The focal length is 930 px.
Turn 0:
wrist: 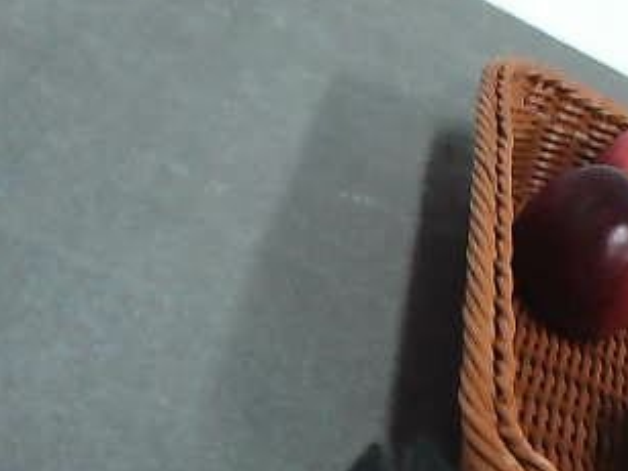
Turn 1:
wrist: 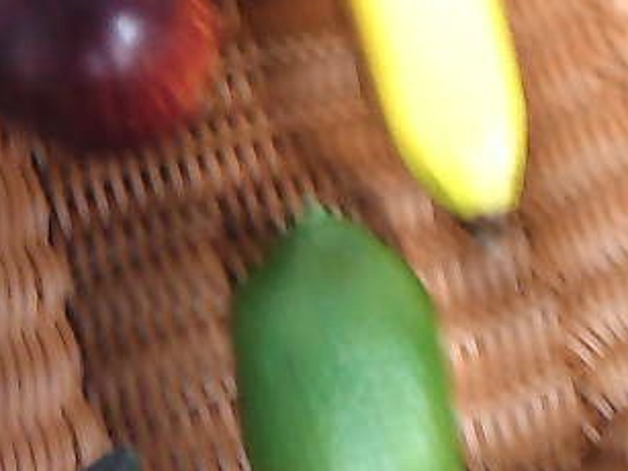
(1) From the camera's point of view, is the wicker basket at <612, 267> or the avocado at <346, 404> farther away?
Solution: The wicker basket.
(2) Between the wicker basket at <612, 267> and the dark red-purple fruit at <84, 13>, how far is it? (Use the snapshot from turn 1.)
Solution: 14.3 cm.
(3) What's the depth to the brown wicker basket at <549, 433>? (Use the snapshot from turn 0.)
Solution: 31.7 cm.
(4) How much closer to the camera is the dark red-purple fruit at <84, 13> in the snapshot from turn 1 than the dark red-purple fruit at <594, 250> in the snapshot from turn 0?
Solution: 12.7 cm.
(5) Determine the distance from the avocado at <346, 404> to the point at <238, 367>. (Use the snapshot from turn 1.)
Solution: 3.1 cm.
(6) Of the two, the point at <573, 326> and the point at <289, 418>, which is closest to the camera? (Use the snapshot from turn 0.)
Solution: The point at <289, 418>.
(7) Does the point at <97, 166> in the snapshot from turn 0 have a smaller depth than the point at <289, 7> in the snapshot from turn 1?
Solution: No.
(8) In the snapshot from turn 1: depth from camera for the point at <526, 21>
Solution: 25.3 cm.
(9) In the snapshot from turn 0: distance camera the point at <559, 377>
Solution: 34.3 cm.
